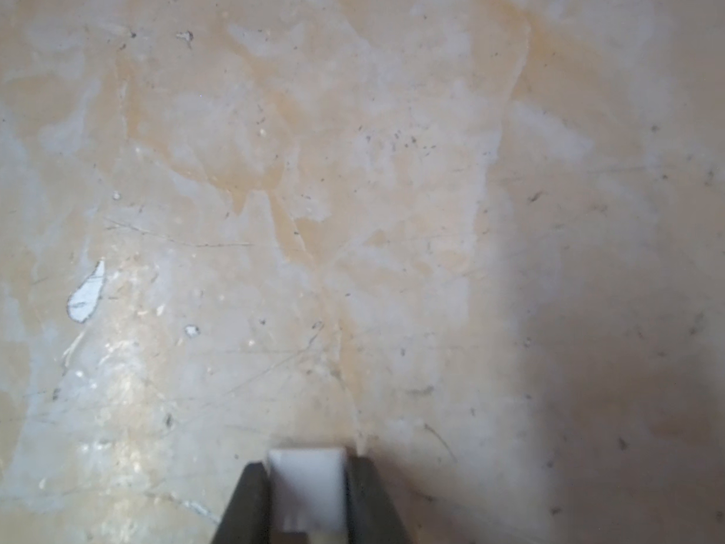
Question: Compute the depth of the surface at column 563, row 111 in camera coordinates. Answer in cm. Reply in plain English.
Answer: Its depth is about 12.7 cm.

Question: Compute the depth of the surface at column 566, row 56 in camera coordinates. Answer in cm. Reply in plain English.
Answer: Its depth is about 13.1 cm.

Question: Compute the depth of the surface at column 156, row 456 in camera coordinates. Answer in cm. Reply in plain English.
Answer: Its depth is about 9.6 cm.

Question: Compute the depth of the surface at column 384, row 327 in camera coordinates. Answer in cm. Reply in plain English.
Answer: Its depth is about 10.8 cm.

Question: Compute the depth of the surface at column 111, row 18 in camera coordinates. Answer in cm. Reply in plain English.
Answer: Its depth is about 12.0 cm.

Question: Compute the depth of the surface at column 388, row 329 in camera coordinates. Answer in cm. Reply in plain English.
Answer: Its depth is about 10.8 cm.

